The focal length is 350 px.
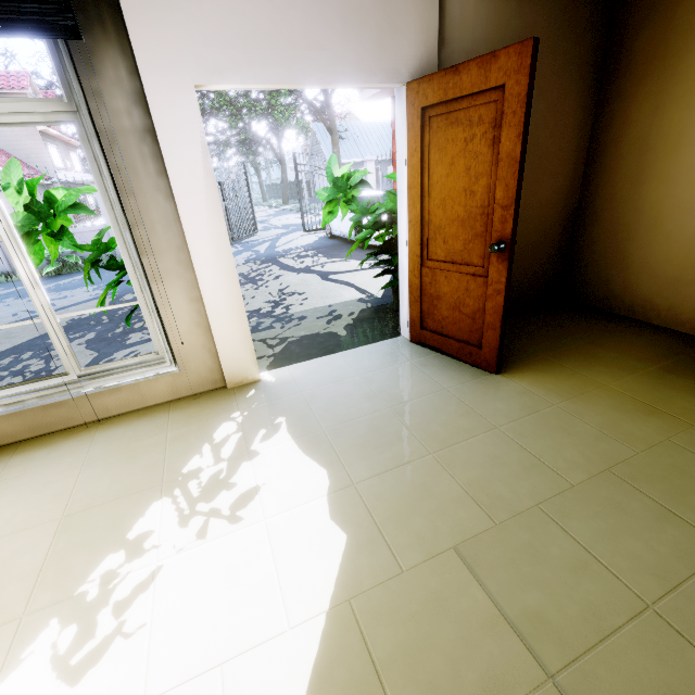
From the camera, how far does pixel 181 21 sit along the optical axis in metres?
2.00

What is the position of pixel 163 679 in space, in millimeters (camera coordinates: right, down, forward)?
(-640, 1154, 1209)

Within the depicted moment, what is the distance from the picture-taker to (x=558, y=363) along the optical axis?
9.35ft

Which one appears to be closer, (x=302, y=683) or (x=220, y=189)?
(x=302, y=683)

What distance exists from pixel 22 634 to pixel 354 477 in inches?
59.2

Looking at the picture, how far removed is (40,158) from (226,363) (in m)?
29.7

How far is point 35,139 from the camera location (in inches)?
865

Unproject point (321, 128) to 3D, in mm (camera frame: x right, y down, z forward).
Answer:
(-2288, -19619, 31156)

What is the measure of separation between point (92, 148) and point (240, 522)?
231 centimetres

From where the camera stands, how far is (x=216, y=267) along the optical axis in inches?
101

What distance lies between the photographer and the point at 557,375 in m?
2.70

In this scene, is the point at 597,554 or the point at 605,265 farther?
the point at 605,265

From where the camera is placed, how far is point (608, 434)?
207 cm

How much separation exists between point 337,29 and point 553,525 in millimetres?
3166

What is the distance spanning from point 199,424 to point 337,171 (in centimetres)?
313

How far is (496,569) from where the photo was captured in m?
1.44

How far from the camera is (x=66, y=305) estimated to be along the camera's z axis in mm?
7262

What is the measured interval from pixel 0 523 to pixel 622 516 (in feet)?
10.4

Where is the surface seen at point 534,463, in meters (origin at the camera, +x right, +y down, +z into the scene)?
(1.04, 0.64, 1.93)

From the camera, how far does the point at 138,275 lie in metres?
2.40

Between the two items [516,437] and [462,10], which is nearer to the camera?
[516,437]

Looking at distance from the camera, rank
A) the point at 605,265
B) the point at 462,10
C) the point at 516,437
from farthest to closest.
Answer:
the point at 605,265 > the point at 462,10 > the point at 516,437

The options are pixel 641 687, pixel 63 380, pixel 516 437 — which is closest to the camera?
pixel 641 687
